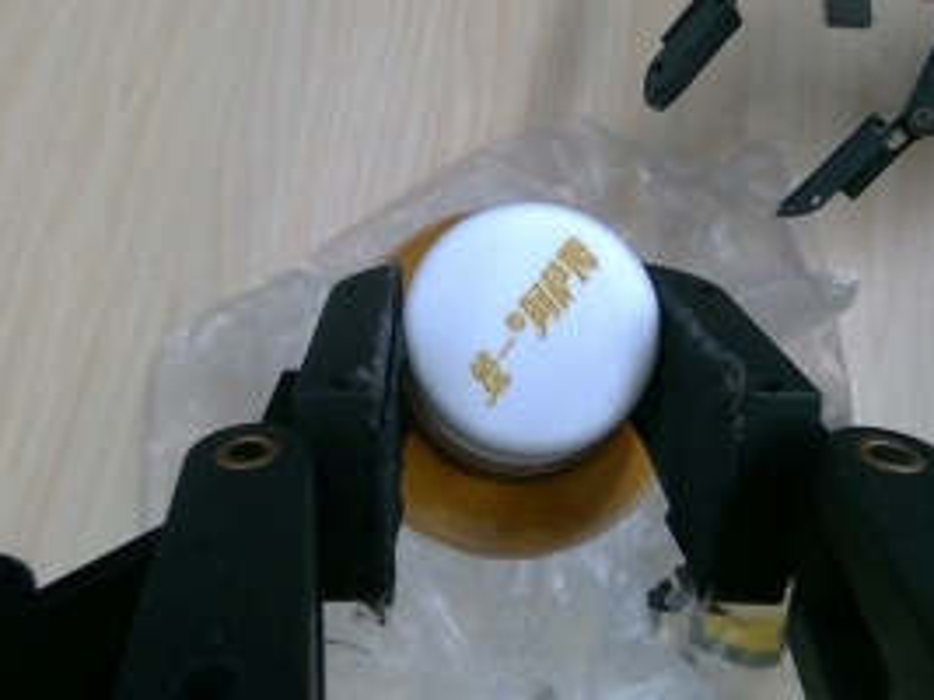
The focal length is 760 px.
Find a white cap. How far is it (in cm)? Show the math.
Position in the image: (529, 306)
Edges: (531, 204), (531, 470)
Span in the image = 470 − 204 = 266 px
Real span ≈ 3.2 cm
Distance = focal length × real span / span in the image = 760 × 3.2 / 266 = 9.1 cm
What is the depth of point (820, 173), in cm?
22.9
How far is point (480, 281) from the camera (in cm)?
9.2
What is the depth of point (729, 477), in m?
0.075
